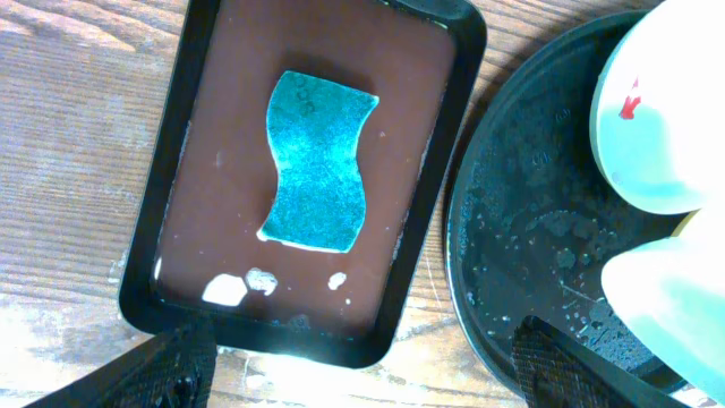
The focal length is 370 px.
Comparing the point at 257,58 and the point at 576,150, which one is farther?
the point at 576,150

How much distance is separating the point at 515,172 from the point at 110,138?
305mm

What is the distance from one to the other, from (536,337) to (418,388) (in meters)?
0.277

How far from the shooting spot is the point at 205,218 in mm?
265

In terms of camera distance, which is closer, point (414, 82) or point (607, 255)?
point (414, 82)

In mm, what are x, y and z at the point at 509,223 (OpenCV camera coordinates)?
(123, 16, 311)

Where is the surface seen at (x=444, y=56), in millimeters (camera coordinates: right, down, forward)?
(61, -113, 280)

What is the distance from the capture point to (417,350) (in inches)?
12.68

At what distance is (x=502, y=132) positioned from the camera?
0.973 feet

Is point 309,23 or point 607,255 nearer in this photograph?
point 309,23

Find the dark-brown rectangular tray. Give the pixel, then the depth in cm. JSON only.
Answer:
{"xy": [186, 194], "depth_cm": 26.0}

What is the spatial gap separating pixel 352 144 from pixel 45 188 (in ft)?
0.690

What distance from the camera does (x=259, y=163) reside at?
0.874ft

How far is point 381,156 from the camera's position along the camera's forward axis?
283 millimetres

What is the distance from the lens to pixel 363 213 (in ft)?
0.873

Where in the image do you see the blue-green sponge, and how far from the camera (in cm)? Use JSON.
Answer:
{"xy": [317, 159], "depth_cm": 25.3}

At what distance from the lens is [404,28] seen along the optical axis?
0.889 ft

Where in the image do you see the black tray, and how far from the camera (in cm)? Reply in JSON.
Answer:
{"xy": [511, 227], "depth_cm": 31.2}

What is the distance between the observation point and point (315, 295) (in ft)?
0.954

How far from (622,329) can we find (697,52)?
25.3cm
